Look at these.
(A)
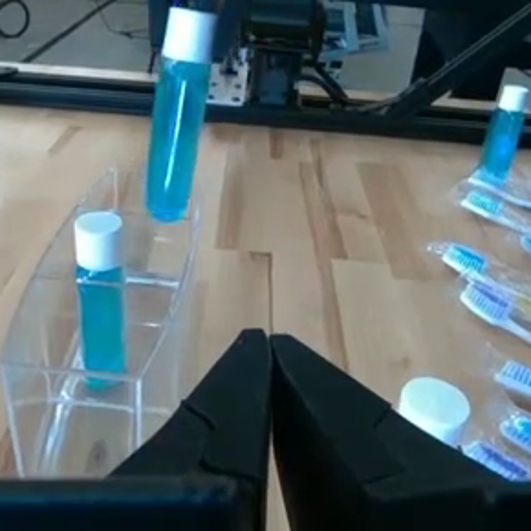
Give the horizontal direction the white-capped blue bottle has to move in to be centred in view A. right
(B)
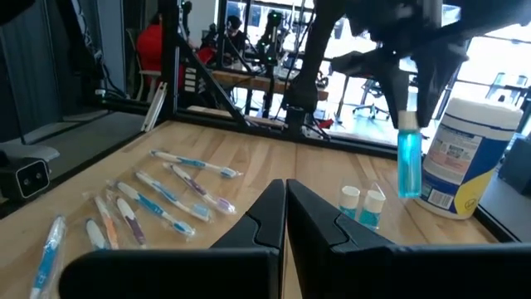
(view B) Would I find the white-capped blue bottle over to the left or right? right
